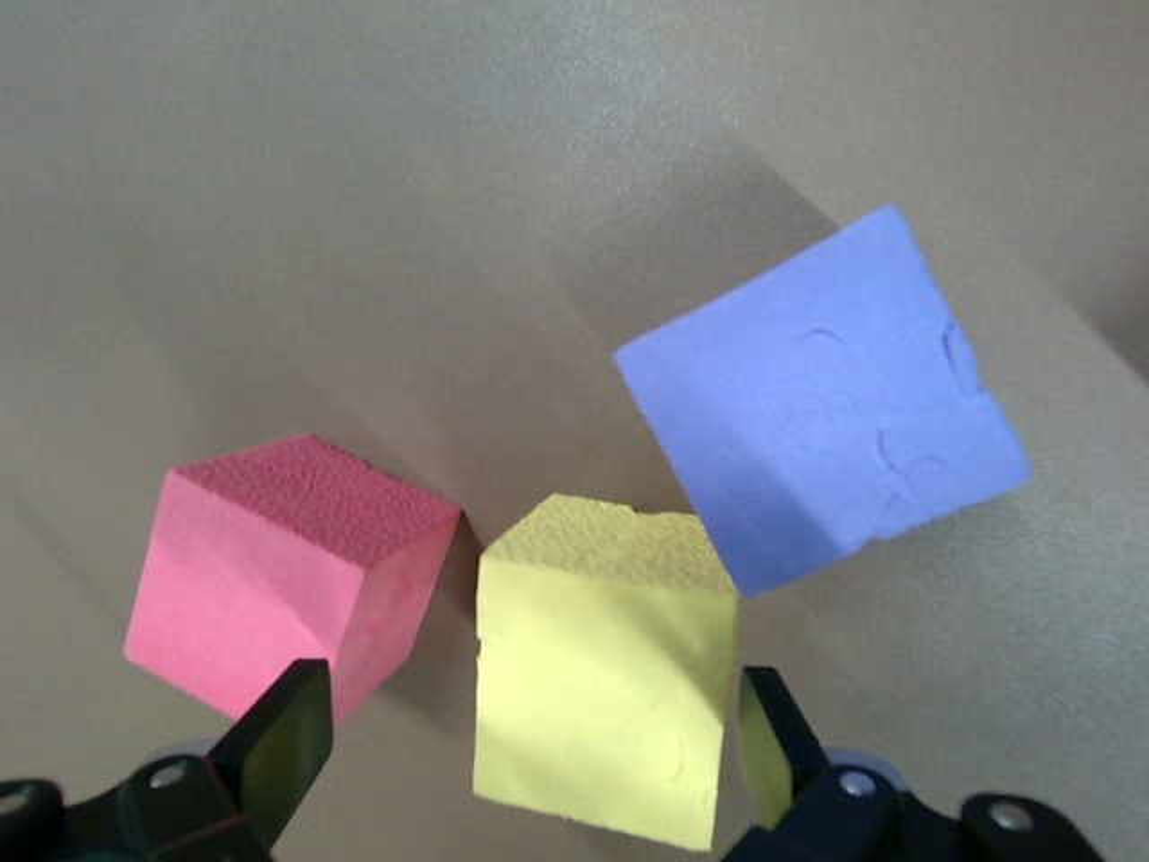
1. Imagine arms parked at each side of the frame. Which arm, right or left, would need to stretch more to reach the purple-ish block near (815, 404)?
Left
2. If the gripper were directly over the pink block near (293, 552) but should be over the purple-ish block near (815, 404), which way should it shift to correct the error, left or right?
Right
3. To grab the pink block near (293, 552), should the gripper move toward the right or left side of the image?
Left
